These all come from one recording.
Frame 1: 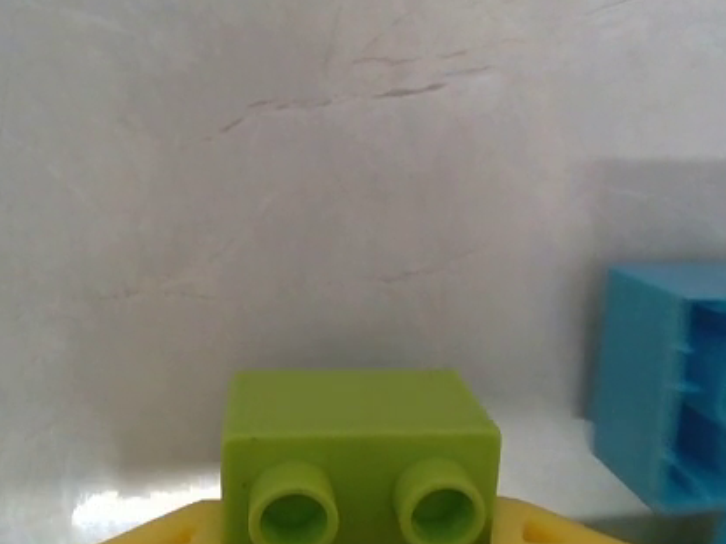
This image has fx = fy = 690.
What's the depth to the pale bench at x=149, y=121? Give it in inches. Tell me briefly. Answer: Maybe 3.7 in.
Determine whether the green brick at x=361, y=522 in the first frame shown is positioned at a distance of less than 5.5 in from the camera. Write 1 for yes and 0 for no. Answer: 1
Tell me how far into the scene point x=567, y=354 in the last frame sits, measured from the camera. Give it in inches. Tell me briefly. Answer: Close to 4.5 in.
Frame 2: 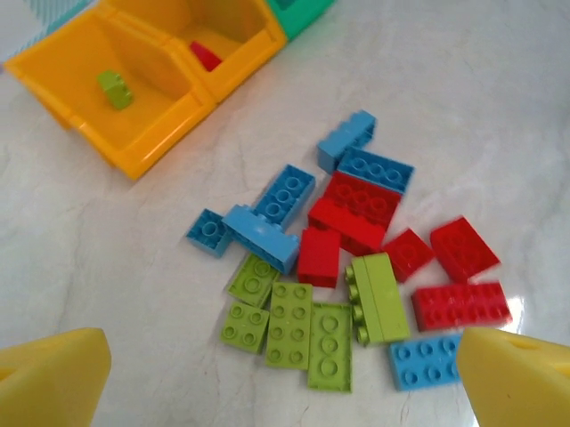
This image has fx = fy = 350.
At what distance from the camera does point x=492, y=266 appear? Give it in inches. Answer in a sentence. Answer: I'd say 10.5 in.
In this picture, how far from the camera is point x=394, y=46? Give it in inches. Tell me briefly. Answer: Close to 16.9 in.
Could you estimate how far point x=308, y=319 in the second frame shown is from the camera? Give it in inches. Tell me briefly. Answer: Around 10.4 in.
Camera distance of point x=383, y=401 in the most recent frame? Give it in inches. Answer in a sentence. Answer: That's 9.9 in.
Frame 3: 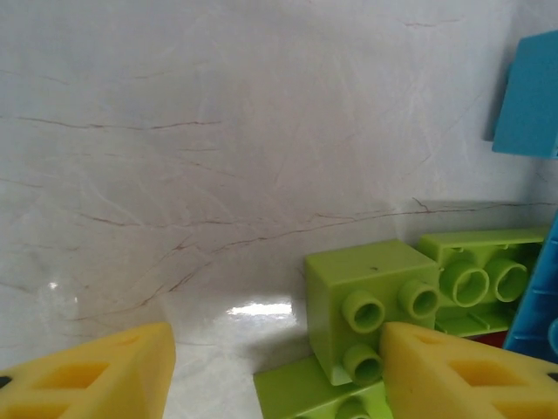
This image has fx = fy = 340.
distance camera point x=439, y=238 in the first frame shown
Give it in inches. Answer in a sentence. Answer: I'd estimate 4.2 in.
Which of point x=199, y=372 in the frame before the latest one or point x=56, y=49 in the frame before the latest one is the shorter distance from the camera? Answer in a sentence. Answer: Point x=199, y=372 in the frame before the latest one is nearer.
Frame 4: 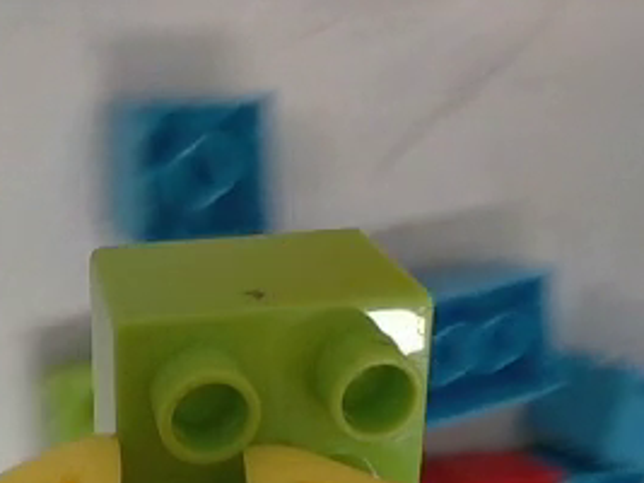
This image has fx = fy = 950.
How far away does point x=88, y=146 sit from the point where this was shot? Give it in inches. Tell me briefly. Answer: Maybe 8.2 in.
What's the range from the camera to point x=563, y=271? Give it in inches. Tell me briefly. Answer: Estimated at 11.2 in.
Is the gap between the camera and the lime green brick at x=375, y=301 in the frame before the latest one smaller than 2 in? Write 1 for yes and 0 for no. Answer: 0
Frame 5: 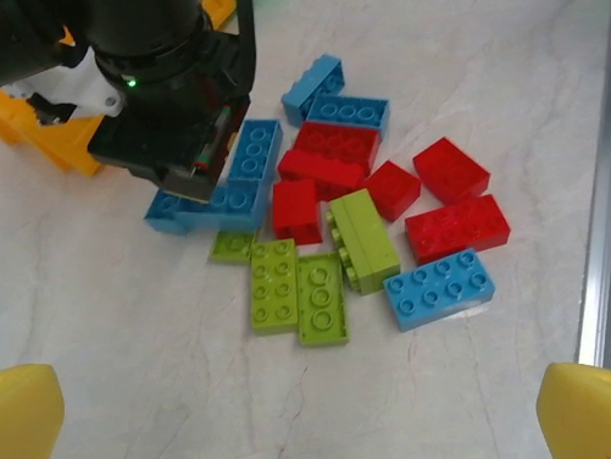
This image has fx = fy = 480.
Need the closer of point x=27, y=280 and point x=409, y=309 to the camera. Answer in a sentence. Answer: Point x=409, y=309 is the nearer one.
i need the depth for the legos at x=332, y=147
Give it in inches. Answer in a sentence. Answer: I'd estimate 15.0 in.
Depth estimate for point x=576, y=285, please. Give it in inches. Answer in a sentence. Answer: The depth is 12.3 in.
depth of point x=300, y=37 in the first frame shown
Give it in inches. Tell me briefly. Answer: Somewhere near 3.8 in.
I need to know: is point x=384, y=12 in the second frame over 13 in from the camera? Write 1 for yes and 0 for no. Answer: 1
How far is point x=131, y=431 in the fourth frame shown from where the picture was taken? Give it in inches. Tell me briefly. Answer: Close to 3.4 in.
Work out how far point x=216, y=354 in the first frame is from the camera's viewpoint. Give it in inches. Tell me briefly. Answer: Somewhere near 4.1 in.
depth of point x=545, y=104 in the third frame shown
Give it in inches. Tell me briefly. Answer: About 3.4 in.
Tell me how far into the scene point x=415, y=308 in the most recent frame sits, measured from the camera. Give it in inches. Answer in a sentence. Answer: It's roughly 11.8 in from the lens.
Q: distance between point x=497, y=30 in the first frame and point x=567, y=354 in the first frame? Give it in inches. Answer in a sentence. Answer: I get 2.1 in.
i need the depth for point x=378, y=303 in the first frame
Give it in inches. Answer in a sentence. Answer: The camera is 4.2 in from point x=378, y=303 in the first frame.
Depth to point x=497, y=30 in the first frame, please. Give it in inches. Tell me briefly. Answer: Roughly 4.0 in from the viewpoint.
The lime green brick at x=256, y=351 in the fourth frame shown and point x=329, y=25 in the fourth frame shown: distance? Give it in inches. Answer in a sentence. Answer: It's about 6.3 in.
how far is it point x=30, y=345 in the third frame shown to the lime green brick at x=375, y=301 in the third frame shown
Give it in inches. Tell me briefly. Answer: approx 3.5 in
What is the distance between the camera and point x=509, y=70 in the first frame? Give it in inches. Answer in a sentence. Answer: I'd estimate 4.0 in.
